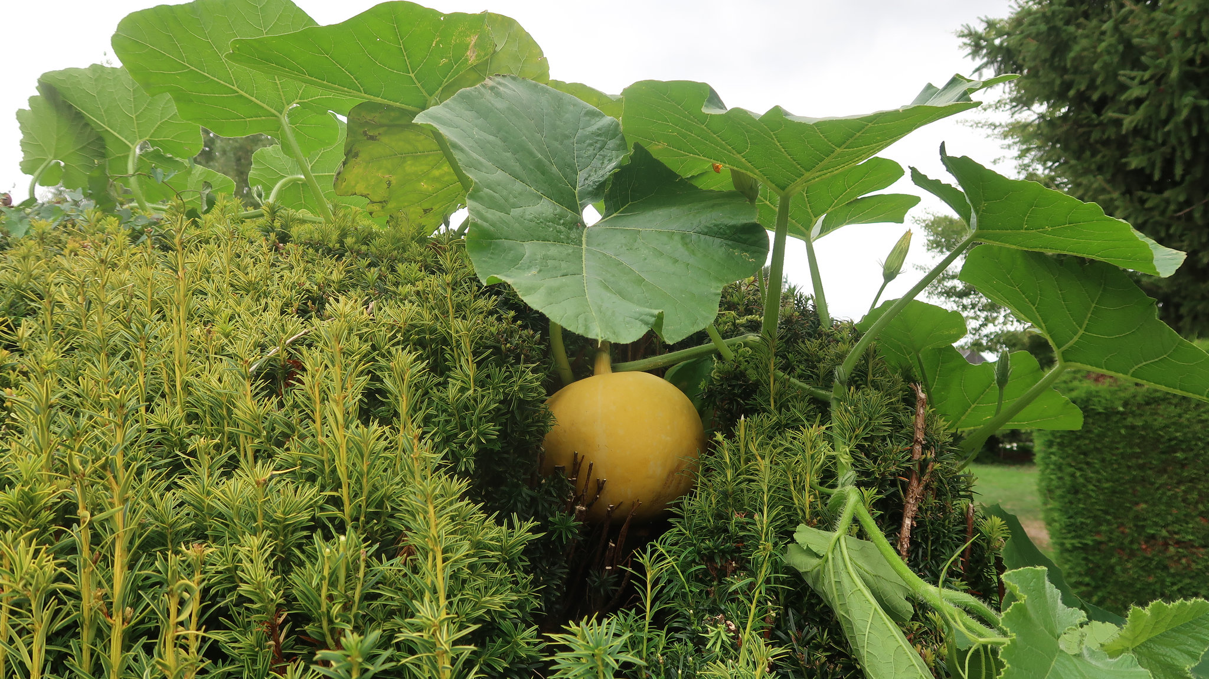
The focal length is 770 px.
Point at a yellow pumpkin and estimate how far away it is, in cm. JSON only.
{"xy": [625, 441], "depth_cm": 80.9}
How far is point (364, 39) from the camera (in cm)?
89.9
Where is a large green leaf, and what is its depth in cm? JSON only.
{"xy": [774, 134], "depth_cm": 78.8}
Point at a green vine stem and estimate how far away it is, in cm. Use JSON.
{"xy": [897, 310], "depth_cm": 84.9}
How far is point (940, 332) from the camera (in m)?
0.94
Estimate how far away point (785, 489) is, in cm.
70.2
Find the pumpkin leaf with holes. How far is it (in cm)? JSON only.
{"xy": [612, 253], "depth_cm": 78.5}
